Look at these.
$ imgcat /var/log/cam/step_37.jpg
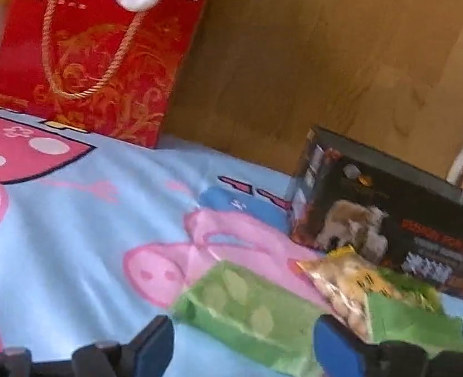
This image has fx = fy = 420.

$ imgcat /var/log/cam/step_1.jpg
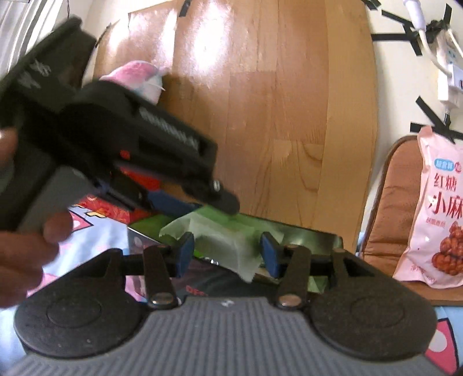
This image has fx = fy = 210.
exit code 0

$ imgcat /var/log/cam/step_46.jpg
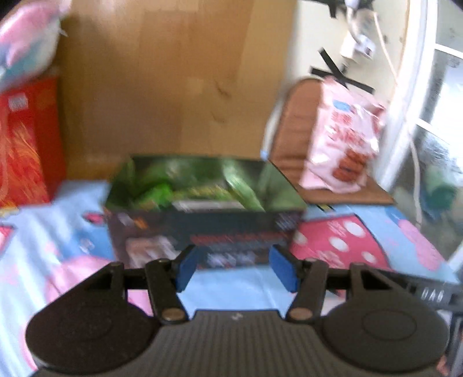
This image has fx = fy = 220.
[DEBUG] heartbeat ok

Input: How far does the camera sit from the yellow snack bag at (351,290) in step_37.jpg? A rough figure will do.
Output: approx. 26 centimetres
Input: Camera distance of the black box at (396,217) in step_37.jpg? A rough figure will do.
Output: approx. 32 centimetres
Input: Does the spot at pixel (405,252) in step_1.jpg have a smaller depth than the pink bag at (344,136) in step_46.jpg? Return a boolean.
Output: true
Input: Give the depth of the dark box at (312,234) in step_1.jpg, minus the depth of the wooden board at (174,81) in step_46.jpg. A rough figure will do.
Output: -8 centimetres
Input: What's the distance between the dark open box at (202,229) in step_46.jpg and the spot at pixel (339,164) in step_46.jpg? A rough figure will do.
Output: approx. 34 centimetres
